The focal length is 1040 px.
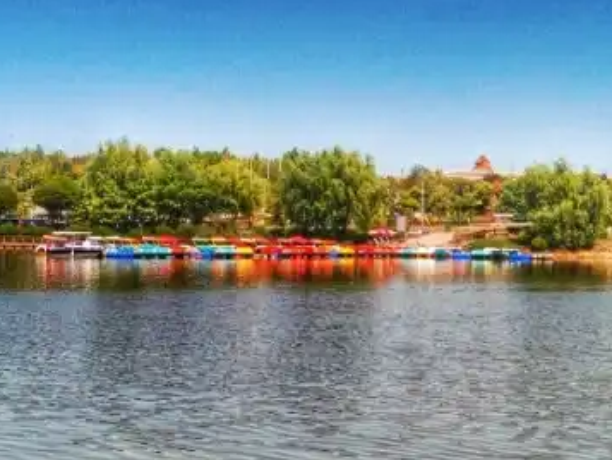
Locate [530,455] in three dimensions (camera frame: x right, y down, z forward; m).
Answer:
(4.04, 4.06, 18.60)

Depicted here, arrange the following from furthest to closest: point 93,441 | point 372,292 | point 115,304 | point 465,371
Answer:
point 372,292, point 115,304, point 465,371, point 93,441

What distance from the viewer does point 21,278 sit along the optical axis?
74.6 metres

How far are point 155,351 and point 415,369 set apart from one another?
8.97 metres

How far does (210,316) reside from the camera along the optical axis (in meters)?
47.8

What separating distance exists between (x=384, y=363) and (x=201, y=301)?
26.6 m

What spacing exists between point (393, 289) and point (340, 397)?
4721 centimetres

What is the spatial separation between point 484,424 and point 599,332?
73.3 feet

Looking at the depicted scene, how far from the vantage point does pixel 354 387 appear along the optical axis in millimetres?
26964

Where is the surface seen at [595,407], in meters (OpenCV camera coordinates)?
(6.67, 4.09, 23.81)

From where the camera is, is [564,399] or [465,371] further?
[465,371]

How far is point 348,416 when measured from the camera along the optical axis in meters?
22.5

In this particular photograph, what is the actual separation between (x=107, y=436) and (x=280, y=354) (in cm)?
1438

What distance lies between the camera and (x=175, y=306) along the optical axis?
176 ft

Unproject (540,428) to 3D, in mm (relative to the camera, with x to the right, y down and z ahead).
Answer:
(4812, 4059, 21191)

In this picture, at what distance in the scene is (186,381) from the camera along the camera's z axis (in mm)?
27424

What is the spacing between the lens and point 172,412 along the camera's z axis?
22.7m

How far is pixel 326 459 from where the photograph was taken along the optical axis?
59.7ft

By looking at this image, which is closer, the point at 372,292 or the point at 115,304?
the point at 115,304

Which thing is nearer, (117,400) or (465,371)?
(117,400)

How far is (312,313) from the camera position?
51.1 m

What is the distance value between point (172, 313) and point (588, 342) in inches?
791

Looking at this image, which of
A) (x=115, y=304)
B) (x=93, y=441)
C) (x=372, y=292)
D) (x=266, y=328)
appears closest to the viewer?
(x=93, y=441)
